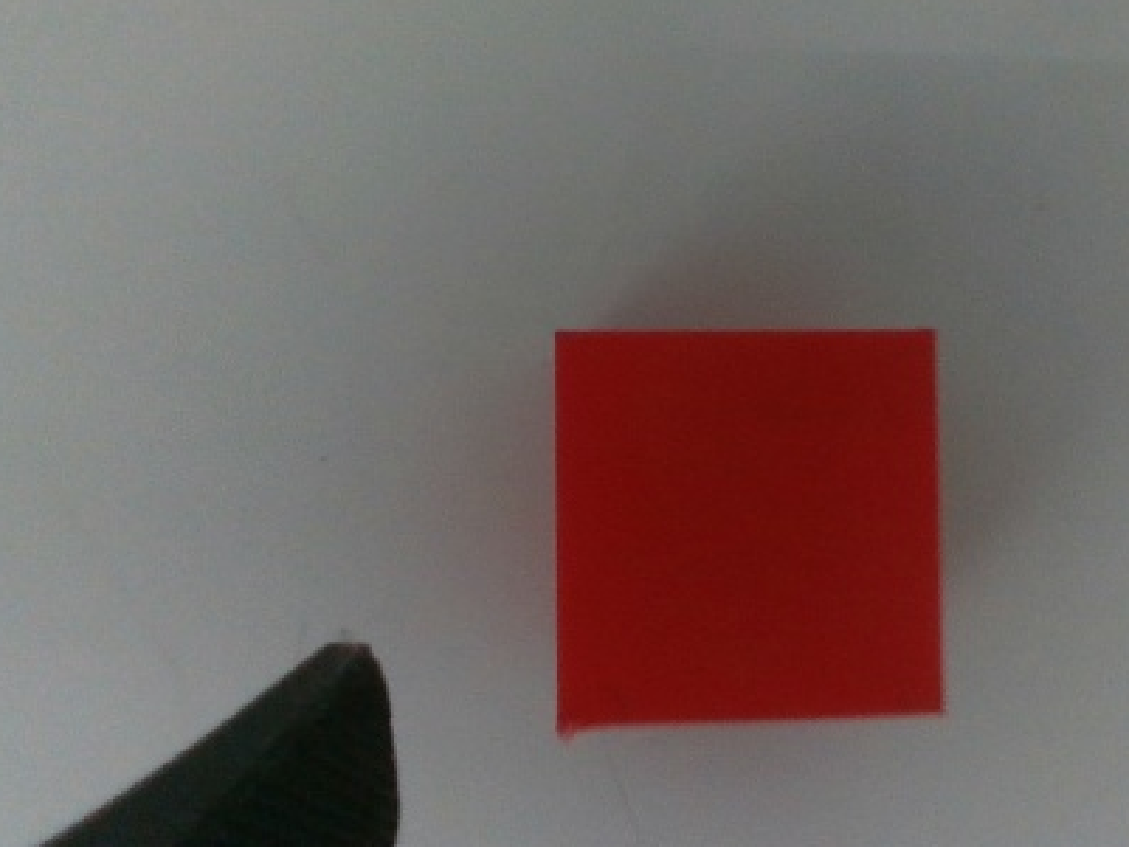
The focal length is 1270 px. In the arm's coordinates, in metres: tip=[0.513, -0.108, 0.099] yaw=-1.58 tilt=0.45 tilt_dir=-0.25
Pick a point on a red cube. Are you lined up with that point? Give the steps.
Red cube: at (747, 527)
Spot straight below the gripper: (728, 708)
Gap right in the picture ≈ 0.002 m
Gap up in the picture ≈ 0.021 m
Picture right, in the arm's axes = (cos(yaw), sin(yaw)) = (cos(-1.58), sin(-1.58)) = (-0.009, -1.000)
Picture up, in the arm's axes = (-sin(yaw), cos(yaw)) = (1.000, -0.009)
Move = gap right × picture right + gap up × picture up = 0.002 × (-0.009, -1.000) + 0.021 × (1.000, -0.009) = (0.021, -0.002) m
Goal = tip + move = (0.513, -0.108) + (0.021, -0.002) = (0.534, -0.110) m
Length of the move = √(0.021² + (-0.002)²) = 0.021 m
Lined up (within 0.02 m)? 0.021 ≥ 0.02, so no
